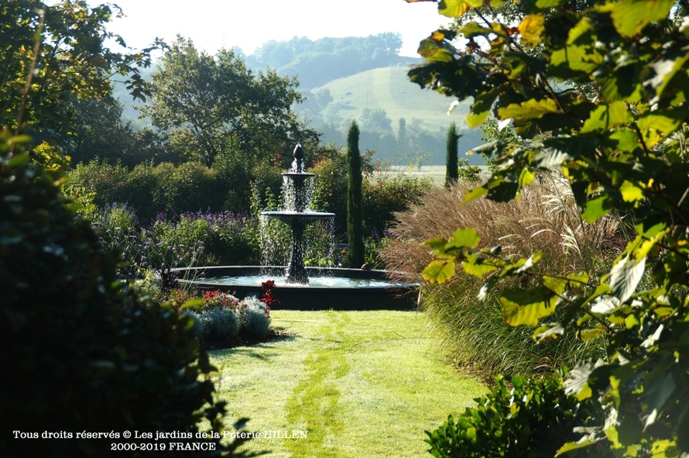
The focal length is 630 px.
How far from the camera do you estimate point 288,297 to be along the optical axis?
34.5 feet

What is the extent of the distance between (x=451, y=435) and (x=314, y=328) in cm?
561

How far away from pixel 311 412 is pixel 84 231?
372 centimetres

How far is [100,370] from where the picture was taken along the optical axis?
41.6 inches

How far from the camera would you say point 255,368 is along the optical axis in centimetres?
607

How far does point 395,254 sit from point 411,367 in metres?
3.05

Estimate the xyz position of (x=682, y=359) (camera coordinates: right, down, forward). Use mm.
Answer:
(715, 277, 1337)

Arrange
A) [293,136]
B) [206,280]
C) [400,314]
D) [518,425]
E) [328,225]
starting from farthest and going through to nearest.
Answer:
1. [293,136]
2. [328,225]
3. [206,280]
4. [400,314]
5. [518,425]

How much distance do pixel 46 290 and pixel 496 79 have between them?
123 centimetres

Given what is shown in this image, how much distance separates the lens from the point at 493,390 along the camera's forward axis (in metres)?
3.18

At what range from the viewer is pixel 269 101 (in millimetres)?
33486

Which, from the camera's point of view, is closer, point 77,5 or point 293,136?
point 77,5

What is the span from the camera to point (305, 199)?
17.5 metres

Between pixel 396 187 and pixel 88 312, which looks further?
pixel 396 187

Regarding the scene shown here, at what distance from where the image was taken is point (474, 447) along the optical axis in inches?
109

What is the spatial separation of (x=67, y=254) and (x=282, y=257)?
1431 cm

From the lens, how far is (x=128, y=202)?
2104 cm

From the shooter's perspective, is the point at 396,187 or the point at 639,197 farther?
the point at 396,187

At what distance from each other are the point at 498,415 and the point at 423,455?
1.16 meters

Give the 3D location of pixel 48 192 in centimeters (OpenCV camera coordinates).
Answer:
(-56, -7, 119)

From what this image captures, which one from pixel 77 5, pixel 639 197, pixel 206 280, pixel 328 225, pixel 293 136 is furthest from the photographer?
pixel 293 136

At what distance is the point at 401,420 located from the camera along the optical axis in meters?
4.58

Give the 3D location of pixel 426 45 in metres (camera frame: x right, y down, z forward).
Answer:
(0.23, -0.50, 1.73)
